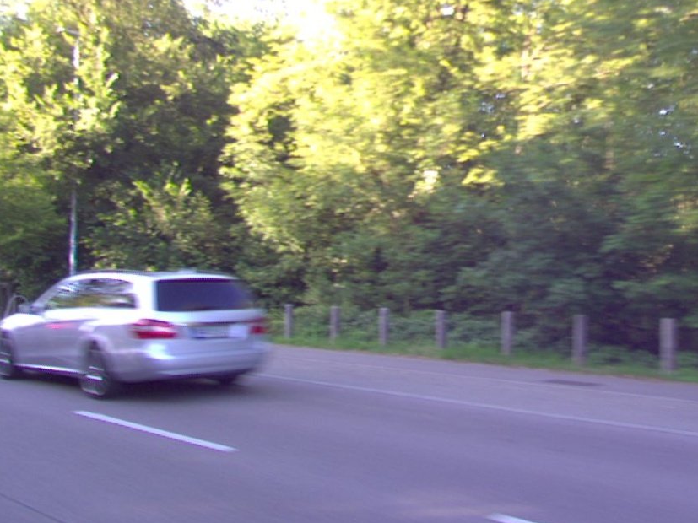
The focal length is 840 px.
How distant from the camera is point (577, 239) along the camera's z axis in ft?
47.2

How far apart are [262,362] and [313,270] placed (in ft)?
43.3

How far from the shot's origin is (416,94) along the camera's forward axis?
77.0 feet

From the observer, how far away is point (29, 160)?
85.8ft

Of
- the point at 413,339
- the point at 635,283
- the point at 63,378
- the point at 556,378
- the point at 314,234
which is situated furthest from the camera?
the point at 314,234

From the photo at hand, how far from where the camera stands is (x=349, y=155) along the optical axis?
24.2 m

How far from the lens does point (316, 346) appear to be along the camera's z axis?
9.36 m

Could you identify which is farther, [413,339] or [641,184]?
[413,339]

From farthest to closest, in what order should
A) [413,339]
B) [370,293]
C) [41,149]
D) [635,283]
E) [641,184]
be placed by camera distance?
[41,149], [370,293], [413,339], [641,184], [635,283]

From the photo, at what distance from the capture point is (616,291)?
1407 centimetres

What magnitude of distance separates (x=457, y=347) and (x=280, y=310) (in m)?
7.34

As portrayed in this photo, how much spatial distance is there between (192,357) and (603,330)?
866 cm

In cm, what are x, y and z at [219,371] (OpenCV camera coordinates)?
(-123, 105, 862)

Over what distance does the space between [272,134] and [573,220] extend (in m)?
15.9

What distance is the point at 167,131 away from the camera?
28471 millimetres

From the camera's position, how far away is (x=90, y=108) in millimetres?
27283

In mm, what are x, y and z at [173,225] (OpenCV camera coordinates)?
(-4812, -991, 24993)

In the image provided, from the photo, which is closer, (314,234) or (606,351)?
(606,351)

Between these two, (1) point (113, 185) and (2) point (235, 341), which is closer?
(2) point (235, 341)

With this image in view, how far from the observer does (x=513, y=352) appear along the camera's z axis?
14.7 m

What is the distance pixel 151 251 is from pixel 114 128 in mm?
4154

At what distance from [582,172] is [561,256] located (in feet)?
6.13

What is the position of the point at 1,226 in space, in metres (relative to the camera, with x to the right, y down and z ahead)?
(-9.20, -0.92, 24.80)
